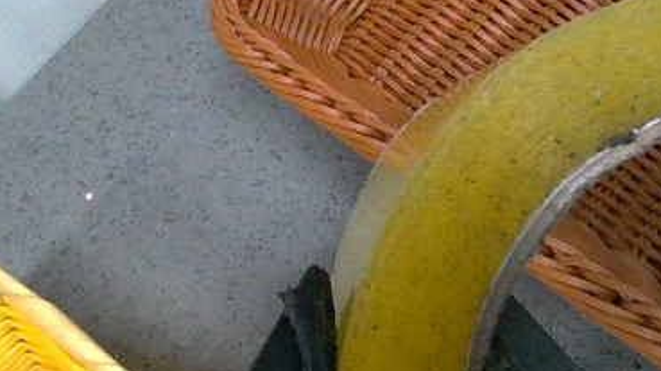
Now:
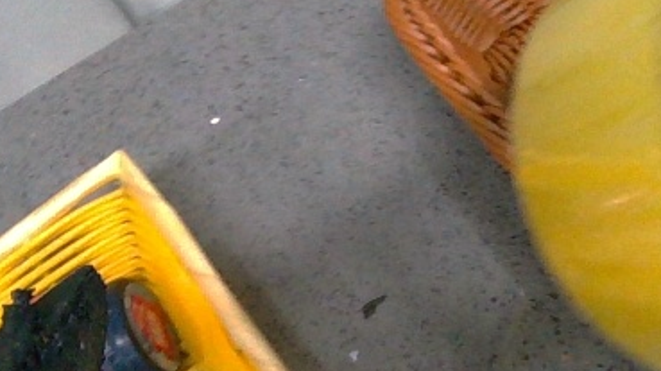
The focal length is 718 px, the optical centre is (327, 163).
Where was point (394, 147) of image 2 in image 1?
[274, 171]
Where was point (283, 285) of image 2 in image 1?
[199, 344]
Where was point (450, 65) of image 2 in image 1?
[293, 75]
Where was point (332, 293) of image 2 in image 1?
[249, 337]
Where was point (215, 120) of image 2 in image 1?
[89, 196]
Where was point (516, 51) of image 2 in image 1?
[366, 42]
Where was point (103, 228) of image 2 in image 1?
out of view
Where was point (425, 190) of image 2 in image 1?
[315, 205]
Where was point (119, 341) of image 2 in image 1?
out of view
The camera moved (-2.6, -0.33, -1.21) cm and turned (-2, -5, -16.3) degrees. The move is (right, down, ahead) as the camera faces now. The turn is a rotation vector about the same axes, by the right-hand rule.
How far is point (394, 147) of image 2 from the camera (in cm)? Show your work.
Same point in image 1: (274, 171)
Lens distortion: small
With the camera's turn undone = (274, 171) rotated by (2, 5, 16.3) degrees = (339, 140)
Shift in x = 339 − 394 = -55 px
Pixels from centre = 339 − 327 = 12 px
Depth = (focal length × move right − pixels from centre × move ahead) ÷ shift = (718 × (-2.6) − 12 × (-1.21)) ÷ (-55) = (-1866.8 − (-14.52)) ÷ (-55) = -1852.28 ÷ (-55) = 33.7 cm
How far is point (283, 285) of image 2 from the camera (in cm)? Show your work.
Same point in image 1: (199, 344)
Lens distortion: small
With the camera's turn undone = (199, 344) rotated by (2, 5, 16.3) degrees = (222, 282)
Shift in x = 222 − 283 = -61 px
Pixels from centre = 222 − 327 = -105 px
Depth = (focal length × move right − pixels from centre × move ahead) ÷ shift = (718 × (-2.6) − (-105) × (-1.21)) ÷ (-61) = (-1866.8 − 127.05) ÷ (-61) = -1993.85 ÷ (-61) = 32.7 cm
